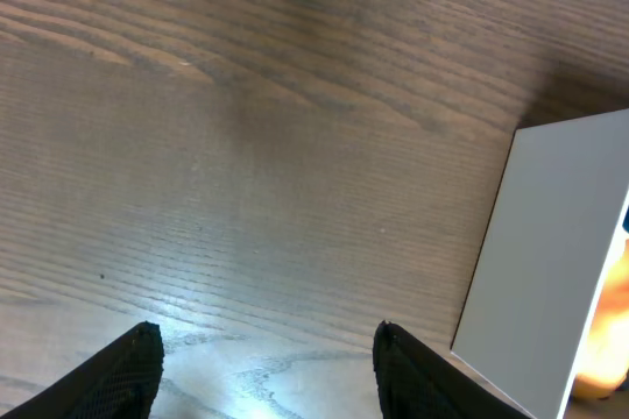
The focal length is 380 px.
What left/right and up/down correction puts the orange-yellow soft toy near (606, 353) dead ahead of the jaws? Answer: I'd say 256 millimetres right and 147 millimetres down.
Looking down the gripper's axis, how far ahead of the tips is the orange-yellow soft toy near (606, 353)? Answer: 134 millimetres in the pointing direction.
